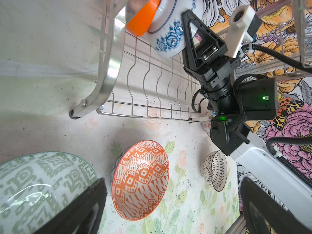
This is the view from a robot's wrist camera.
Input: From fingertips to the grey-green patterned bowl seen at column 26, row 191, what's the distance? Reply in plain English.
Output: I estimate 19.7 cm.
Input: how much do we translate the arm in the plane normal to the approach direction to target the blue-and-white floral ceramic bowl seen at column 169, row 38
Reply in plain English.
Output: Move 0.4 cm to the left and 8.3 cm up.
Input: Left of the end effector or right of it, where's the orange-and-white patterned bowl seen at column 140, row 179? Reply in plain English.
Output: Going by the photo, left.
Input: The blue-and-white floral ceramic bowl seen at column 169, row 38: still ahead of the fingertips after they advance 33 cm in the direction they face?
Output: No.
